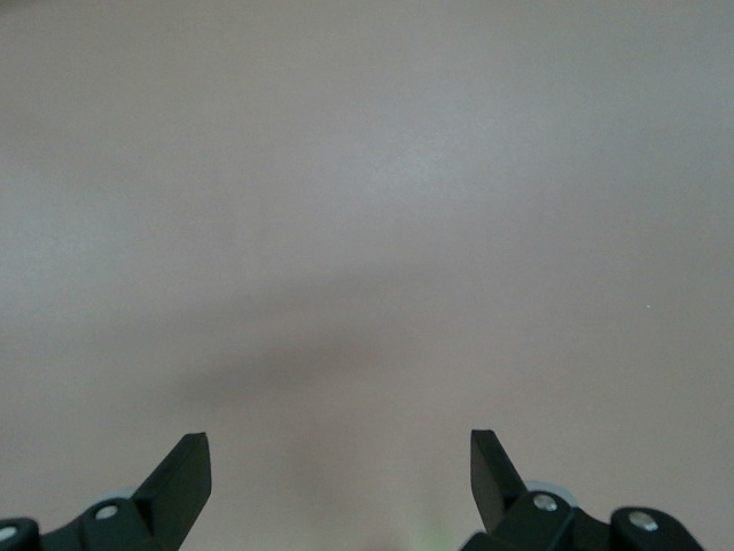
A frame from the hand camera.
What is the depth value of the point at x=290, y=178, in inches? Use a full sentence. The point at x=290, y=178 lies at roughly 24.5 in from the camera.
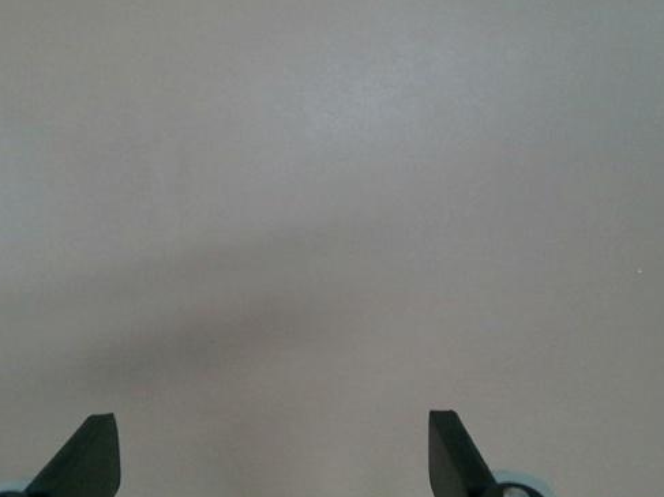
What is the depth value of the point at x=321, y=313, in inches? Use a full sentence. The point at x=321, y=313 lies at roughly 26.0 in from the camera.
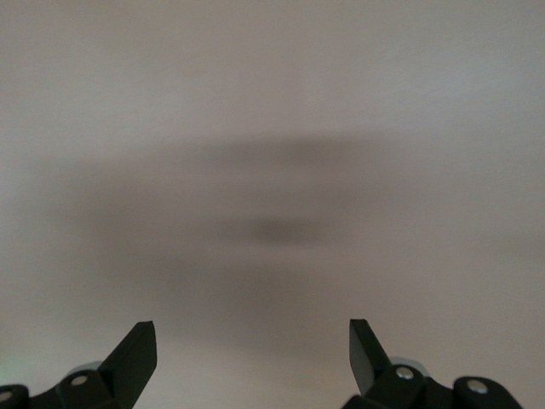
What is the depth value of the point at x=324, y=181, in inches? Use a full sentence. The point at x=324, y=181 lies at roughly 14.4 in from the camera.
